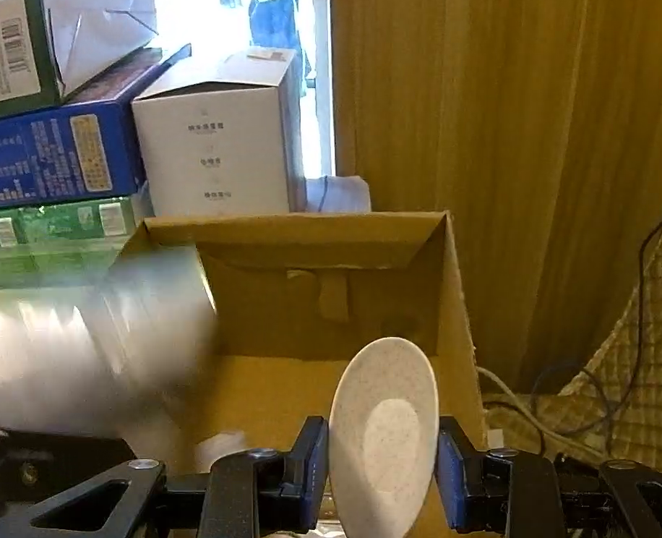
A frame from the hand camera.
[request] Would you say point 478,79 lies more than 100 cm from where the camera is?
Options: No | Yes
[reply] No
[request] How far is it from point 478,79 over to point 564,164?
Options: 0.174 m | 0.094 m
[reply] 0.174 m
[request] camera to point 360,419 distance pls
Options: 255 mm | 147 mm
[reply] 147 mm
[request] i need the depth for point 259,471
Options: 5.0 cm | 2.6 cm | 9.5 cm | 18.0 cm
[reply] 9.5 cm
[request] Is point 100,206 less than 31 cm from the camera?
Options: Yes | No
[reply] No
